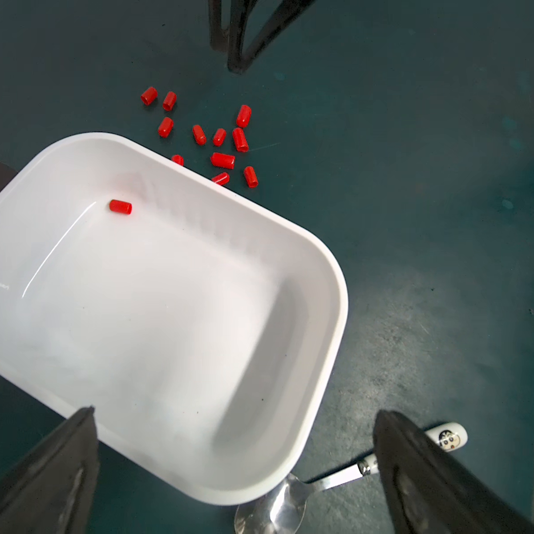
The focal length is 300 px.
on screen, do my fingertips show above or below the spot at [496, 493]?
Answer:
above
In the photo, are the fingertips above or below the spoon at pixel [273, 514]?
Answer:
above
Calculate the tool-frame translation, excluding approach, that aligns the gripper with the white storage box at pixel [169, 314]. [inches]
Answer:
left: 2.3in and down: 2.3in
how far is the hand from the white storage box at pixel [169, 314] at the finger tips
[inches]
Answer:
roughly 6.3in
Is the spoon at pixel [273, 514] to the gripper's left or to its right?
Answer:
right
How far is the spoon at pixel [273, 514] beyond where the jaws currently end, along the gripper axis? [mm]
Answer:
roughly 37mm
